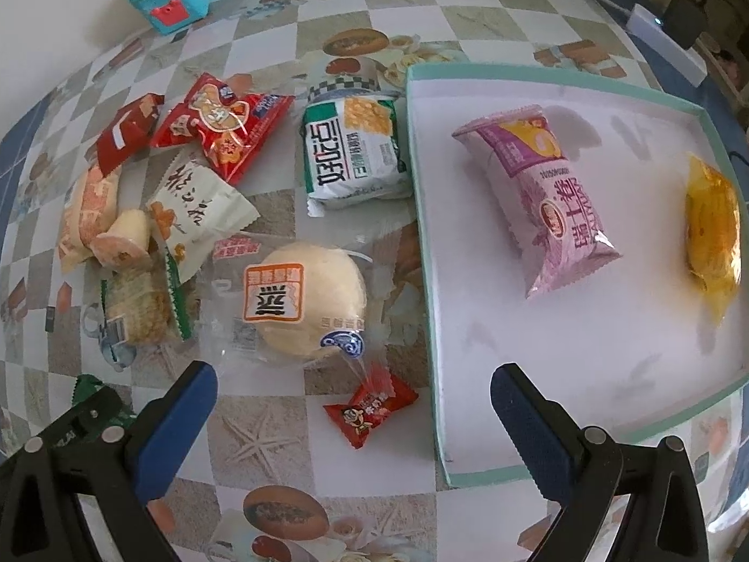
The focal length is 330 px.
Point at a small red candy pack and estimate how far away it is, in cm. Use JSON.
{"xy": [367, 408], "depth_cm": 14.9}
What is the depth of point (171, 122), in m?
0.185
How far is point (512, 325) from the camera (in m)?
0.160
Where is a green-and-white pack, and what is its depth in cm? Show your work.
Position in the image: (352, 163)
Edges: (304, 162), (396, 142)
Span in the image = sqrt((396 - 304)**2 + (162 - 142)**2) = 94 px
Actual span ~ 5.1 cm
Distance = focal length * actual span / span in the image = 330 * 5.1 / 94 = 17.9 cm
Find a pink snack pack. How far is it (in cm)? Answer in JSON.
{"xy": [555, 224], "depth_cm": 13.2}
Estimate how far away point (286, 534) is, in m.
0.149
